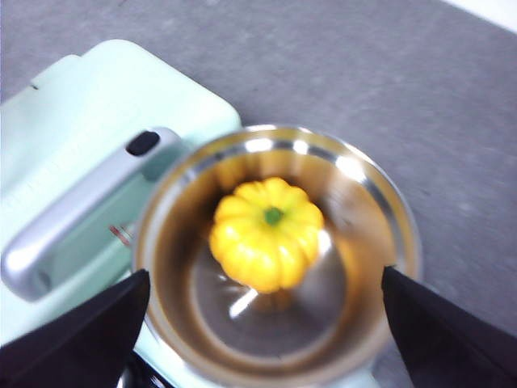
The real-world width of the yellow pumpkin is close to 7.5 centimetres.
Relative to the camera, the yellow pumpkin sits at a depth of 24.1 centimetres.
